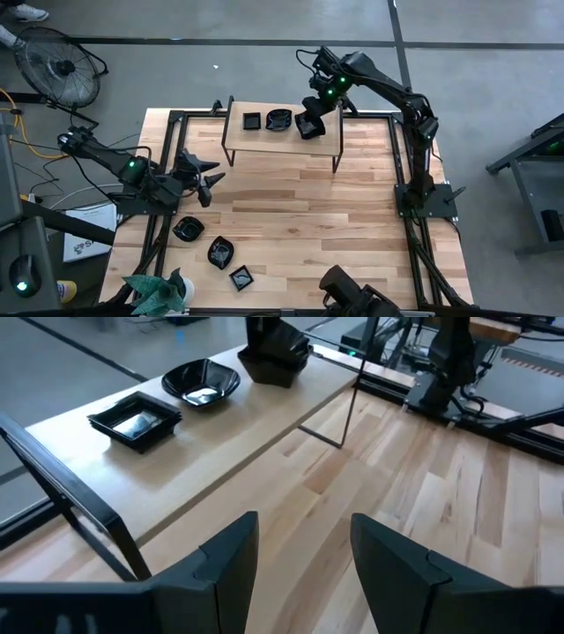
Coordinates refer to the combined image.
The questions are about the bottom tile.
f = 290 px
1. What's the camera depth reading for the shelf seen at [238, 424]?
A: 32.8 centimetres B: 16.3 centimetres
A
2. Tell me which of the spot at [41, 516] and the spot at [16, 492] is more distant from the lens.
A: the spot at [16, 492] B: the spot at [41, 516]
A
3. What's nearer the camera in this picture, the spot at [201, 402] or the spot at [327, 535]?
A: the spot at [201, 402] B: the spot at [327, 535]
A
